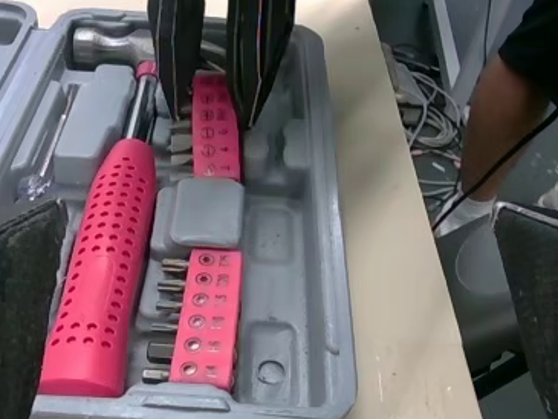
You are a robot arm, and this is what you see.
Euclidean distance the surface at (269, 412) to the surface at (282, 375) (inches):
0.8
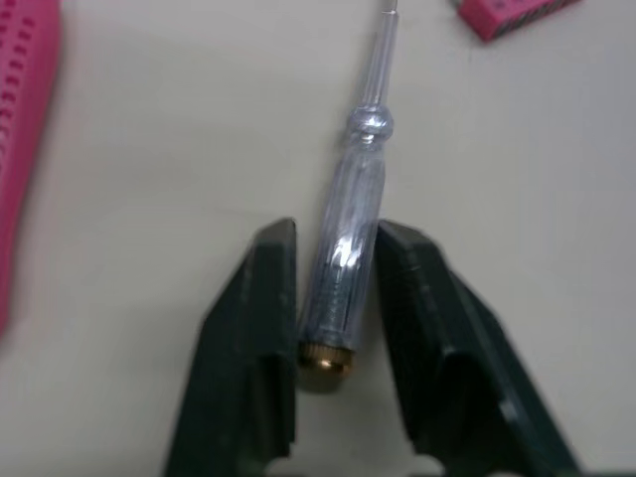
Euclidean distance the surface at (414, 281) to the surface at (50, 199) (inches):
3.6
